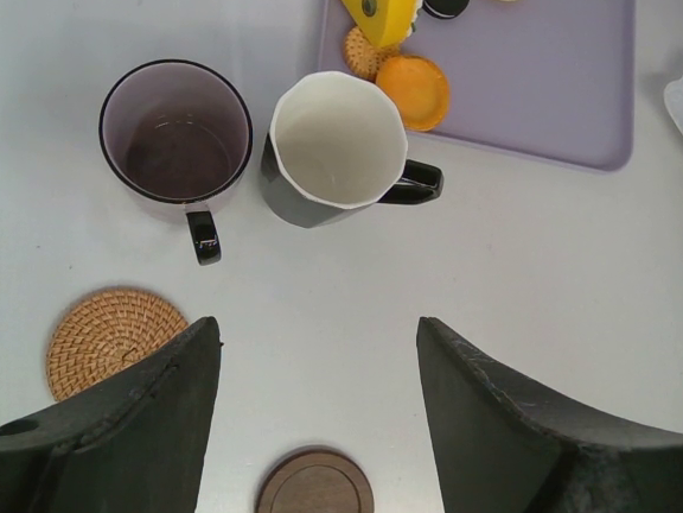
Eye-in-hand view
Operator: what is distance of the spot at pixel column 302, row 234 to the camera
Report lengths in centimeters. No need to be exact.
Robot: 40 cm
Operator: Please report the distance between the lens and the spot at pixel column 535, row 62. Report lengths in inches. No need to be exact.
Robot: 19 in
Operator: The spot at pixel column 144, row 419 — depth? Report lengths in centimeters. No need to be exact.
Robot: 8 cm
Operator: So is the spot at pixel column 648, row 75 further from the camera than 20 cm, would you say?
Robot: yes
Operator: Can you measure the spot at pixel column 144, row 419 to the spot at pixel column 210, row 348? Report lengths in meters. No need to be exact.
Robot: 0.05 m
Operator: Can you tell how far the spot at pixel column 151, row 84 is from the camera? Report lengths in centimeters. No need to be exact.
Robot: 32 cm
